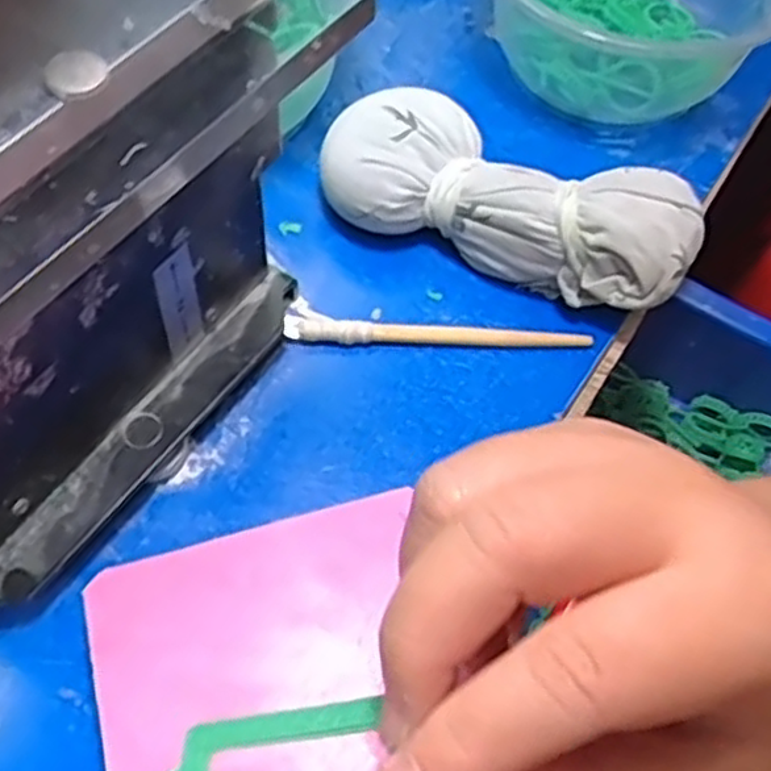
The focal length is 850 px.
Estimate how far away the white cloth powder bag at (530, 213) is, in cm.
31.6
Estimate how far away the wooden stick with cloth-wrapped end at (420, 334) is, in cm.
30.8
